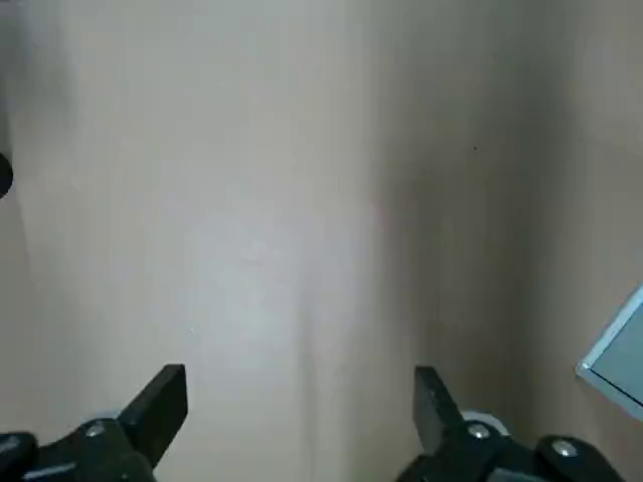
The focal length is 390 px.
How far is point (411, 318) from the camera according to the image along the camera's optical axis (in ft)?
1.98

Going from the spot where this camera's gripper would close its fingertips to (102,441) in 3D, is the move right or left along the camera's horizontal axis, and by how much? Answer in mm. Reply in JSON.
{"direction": "left", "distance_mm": 45}

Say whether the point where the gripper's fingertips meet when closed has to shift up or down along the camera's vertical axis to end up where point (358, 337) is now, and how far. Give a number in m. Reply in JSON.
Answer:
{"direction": "down", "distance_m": 0.092}

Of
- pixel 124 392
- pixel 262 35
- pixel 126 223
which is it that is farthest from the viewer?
pixel 124 392

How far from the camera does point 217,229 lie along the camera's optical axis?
590 millimetres

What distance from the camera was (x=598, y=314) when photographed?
23.52 inches

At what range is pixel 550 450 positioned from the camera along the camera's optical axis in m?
0.09

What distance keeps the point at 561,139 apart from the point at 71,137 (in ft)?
2.36

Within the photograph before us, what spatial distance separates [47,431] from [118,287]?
11.04 inches

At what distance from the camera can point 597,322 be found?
59.9cm

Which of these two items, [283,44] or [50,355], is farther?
[50,355]

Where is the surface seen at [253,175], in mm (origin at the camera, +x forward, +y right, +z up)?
(578, -103, 106)

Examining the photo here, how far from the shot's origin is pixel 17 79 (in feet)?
1.85

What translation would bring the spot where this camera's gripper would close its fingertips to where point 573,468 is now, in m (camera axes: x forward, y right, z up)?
(-0.073, 0.062, 0.003)

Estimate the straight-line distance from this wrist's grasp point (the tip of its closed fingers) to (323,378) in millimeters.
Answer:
491

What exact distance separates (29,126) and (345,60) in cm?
47.5

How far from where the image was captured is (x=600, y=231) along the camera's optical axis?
1.902 feet

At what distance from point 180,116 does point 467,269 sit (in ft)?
1.59

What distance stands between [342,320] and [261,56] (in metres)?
0.41

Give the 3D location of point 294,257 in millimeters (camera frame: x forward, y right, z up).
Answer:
(594, -43, -17)

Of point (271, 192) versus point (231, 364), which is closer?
point (271, 192)

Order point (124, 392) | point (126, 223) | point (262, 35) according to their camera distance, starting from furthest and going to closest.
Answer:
point (124, 392)
point (126, 223)
point (262, 35)

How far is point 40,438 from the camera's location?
0.64 metres

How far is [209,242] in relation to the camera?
1.947 ft

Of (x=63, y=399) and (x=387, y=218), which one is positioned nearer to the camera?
(x=387, y=218)

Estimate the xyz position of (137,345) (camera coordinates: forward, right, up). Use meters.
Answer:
(0.618, -0.297, -0.159)

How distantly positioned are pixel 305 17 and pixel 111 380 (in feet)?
2.08
